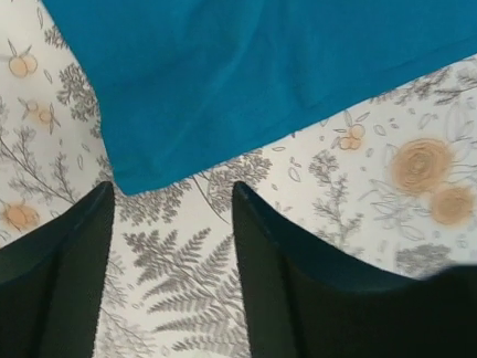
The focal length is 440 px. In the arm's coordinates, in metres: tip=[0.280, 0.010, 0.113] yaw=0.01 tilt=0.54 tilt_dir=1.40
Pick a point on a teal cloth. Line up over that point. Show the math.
Teal cloth: at (231, 3)
Spot straight below the gripper: (154, 110)
Gap right in the picture ≈ 0.040 m
Gap up in the picture ≈ 0.058 m
Picture right, in the arm's axes = (cos(yaw), sin(yaw)) = (cos(0.01), sin(0.01)) = (1.000, 0.010)
Picture up, in the arm's axes = (-sin(yaw), cos(yaw)) = (-0.010, 1.000)
Move = gap right · picture right + gap up · picture up = 0.040 · (1.000, 0.010) + 0.058 · (-0.010, 1.000) = (0.039, 0.058) m
Goal = tip + move = (0.280, 0.010) + (0.039, 0.058) = (0.319, 0.068) m
Length of the move = √(0.039² + 0.058²) = 0.070 m
Already lined up (within 0.02 m)? 0.070 ≥ 0.02, so no
